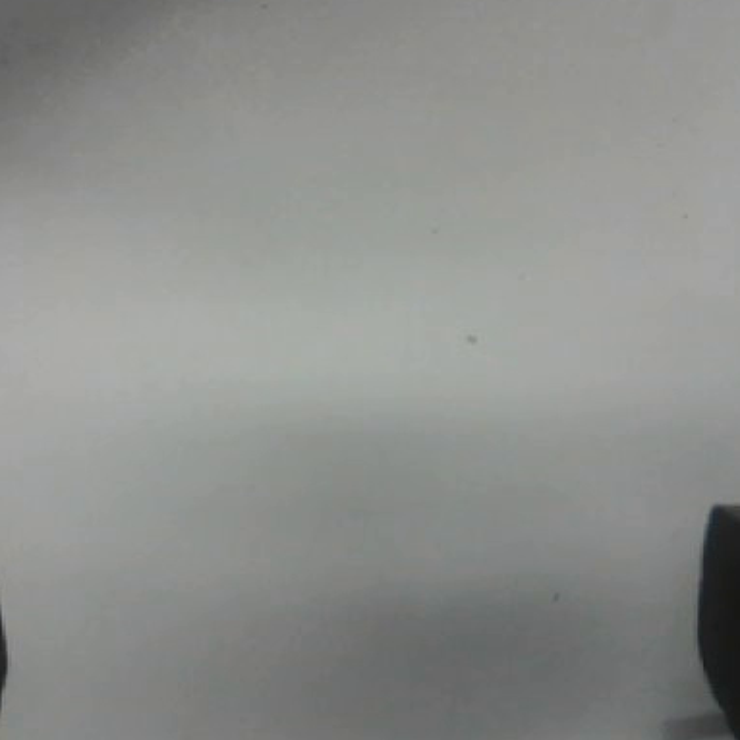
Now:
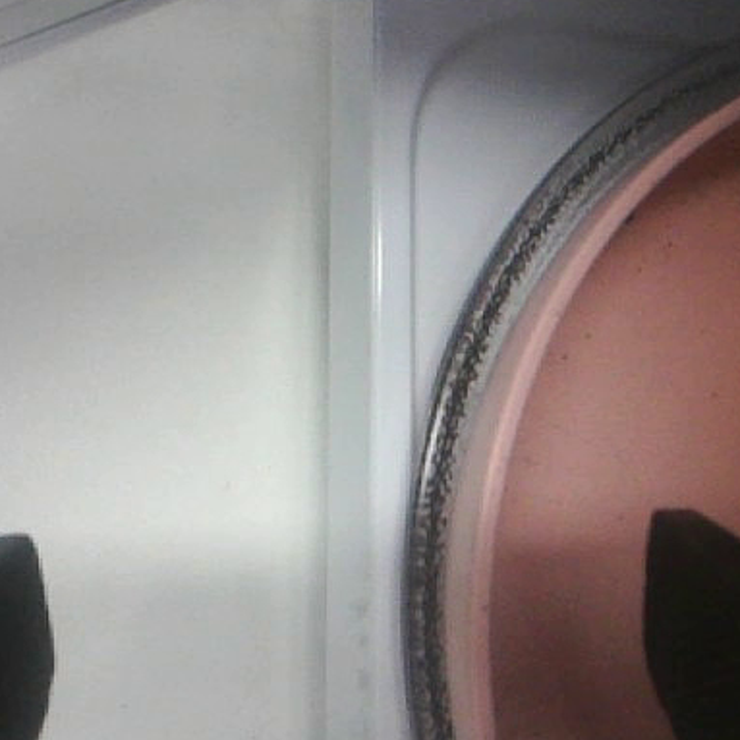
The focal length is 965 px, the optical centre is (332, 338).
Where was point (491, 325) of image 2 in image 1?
out of view
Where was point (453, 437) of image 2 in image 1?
out of view
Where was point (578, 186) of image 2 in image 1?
out of view
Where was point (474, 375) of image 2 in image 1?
out of view
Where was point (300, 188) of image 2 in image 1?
out of view
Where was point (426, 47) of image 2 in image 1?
out of view
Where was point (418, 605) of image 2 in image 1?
out of view
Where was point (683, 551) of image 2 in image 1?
on the gripper
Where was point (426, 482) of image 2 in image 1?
out of view
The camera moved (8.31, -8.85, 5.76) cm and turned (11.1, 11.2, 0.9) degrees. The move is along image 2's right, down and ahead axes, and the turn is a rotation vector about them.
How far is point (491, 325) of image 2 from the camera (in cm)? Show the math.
Match in image 1: out of view, so can't triangulate
Estimated depth ≈ 17.2 cm
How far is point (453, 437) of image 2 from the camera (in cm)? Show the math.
Match in image 1: out of view, so can't triangulate
Estimated depth ≈ 16.7 cm
